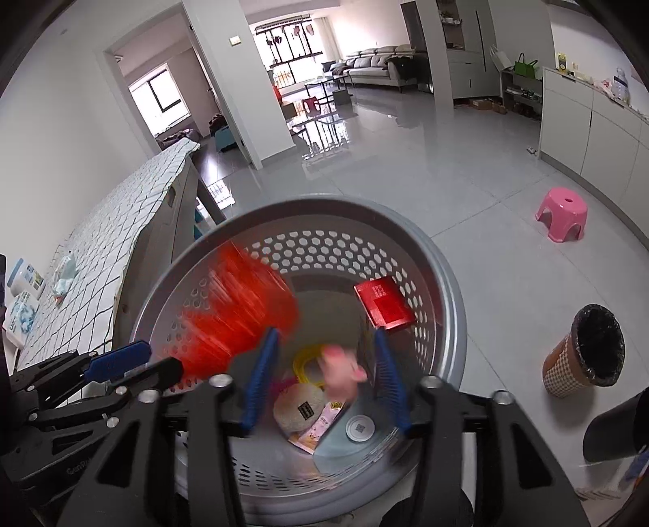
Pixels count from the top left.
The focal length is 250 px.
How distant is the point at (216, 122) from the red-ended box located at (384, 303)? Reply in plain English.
Somewhere around 411.8cm.

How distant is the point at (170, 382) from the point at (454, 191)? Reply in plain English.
Somewhere around 156.5cm.

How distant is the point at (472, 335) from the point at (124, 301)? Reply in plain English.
Somewhere around 96.9cm.

